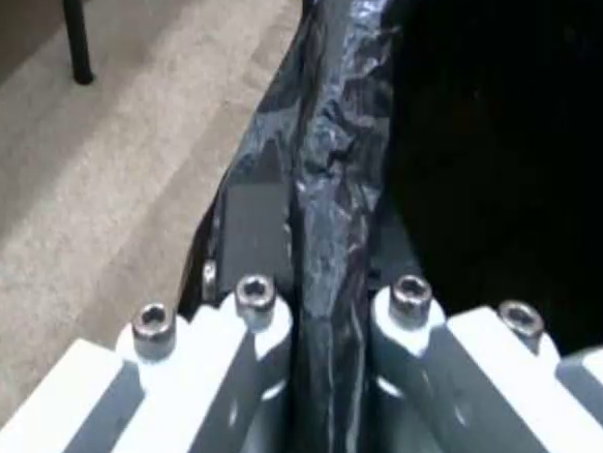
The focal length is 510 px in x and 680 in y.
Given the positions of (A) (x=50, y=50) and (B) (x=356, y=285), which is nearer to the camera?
(B) (x=356, y=285)

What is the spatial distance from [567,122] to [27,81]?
2.215 ft

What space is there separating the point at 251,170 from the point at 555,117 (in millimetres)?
150

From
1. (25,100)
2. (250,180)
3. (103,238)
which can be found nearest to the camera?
(250,180)

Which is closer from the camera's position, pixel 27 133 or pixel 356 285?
pixel 356 285

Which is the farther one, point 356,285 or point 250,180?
point 250,180

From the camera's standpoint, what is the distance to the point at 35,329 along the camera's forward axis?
1.559 ft

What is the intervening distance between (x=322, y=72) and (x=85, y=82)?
0.659 m

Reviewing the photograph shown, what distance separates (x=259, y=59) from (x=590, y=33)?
0.612 m

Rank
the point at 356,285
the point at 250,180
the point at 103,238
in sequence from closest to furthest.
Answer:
the point at 356,285, the point at 250,180, the point at 103,238

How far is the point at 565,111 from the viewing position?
21.0cm

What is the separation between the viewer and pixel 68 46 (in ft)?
2.149

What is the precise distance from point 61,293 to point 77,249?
0.044m

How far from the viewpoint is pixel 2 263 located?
0.507m

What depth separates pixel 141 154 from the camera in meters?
0.620

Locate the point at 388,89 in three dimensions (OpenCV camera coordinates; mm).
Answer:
(18, -22, 109)

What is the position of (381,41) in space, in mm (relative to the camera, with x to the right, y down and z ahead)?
(17, -30, 109)

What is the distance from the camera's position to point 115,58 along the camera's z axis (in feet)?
2.363

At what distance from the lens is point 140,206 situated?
576 millimetres

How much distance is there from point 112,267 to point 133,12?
40.3cm

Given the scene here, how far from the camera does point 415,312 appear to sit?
0.290ft

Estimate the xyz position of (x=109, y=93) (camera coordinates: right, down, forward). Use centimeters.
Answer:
(-26.8, -13.9, 67.5)

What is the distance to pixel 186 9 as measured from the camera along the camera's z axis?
81.5cm
